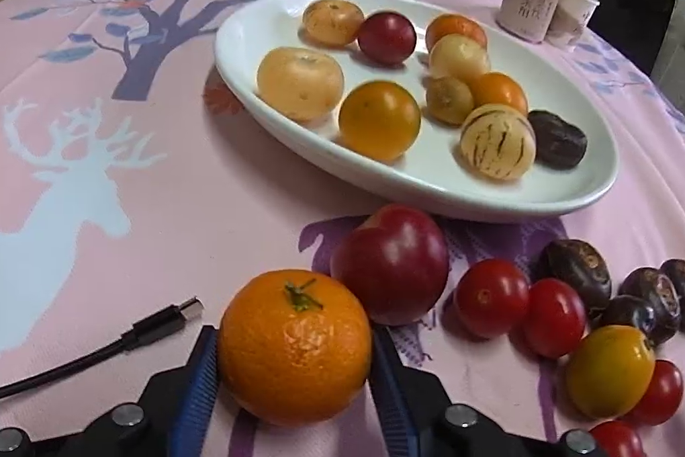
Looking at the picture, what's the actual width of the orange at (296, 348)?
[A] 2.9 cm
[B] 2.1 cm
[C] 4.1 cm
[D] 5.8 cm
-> C
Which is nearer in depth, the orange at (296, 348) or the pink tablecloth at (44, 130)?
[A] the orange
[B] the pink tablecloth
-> A
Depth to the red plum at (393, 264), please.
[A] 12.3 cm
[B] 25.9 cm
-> A
